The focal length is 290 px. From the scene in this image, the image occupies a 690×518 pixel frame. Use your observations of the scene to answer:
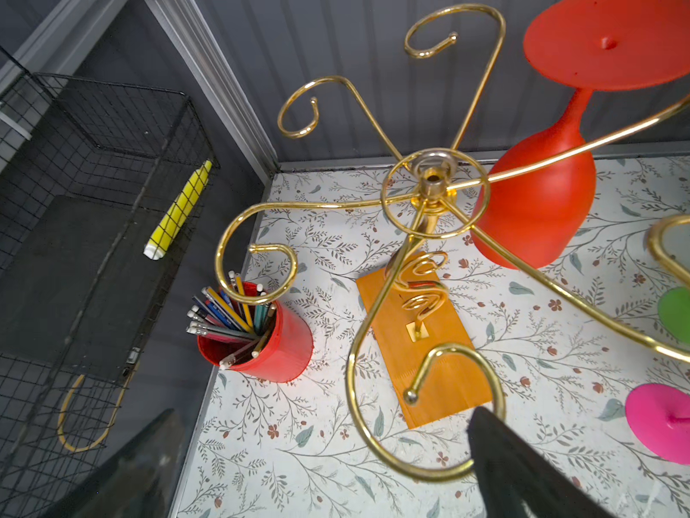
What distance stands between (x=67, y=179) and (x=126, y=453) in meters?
0.345

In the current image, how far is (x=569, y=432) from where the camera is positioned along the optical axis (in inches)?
14.48

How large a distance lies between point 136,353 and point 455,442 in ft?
1.250

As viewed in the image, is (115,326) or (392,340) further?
(392,340)

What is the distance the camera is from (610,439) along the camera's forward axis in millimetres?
359

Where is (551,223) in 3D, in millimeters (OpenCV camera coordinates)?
(155, -25, 233)

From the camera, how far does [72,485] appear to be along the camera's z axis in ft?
1.031

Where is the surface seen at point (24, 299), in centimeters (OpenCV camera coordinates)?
(-28.0, 3.3, 23.3)

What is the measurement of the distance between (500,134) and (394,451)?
0.518 meters

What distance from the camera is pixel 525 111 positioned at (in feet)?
1.630

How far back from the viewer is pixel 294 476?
0.403m

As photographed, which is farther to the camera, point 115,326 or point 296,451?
point 296,451

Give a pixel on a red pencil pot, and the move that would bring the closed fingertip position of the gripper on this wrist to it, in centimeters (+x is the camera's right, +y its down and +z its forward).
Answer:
[286,349], offset (-6.9, 5.8, 27.8)

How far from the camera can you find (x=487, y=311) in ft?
1.443

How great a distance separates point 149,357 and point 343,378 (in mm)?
287

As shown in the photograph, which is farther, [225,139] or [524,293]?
[225,139]

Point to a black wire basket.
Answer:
(65, 201)

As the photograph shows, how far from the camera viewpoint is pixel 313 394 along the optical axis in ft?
1.451

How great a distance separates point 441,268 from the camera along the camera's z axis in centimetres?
48.0
